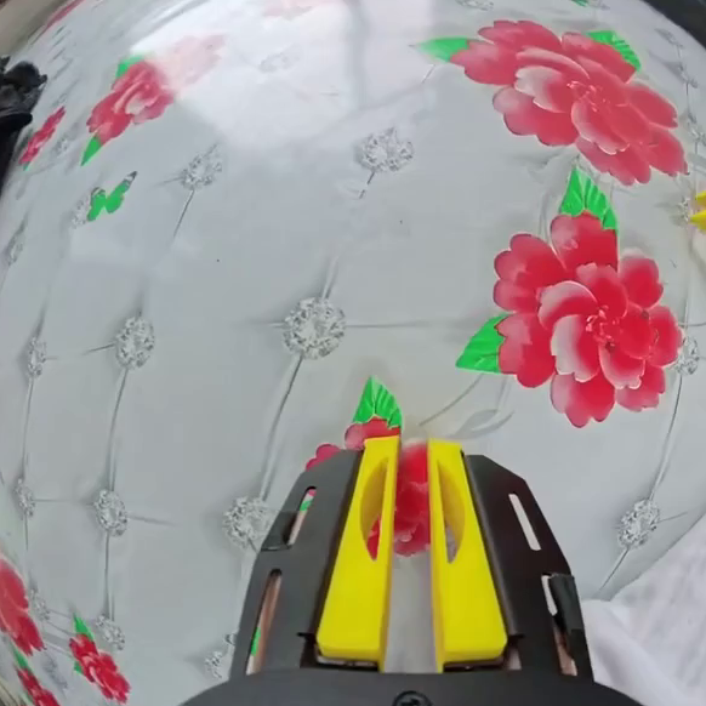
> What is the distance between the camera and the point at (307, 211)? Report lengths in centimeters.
23.2
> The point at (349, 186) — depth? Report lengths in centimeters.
23.0
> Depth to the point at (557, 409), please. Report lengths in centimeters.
18.2
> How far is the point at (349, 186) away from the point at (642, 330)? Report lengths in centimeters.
22.7
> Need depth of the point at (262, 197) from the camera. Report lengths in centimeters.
24.3
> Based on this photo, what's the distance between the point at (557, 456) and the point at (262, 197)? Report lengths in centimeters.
26.6
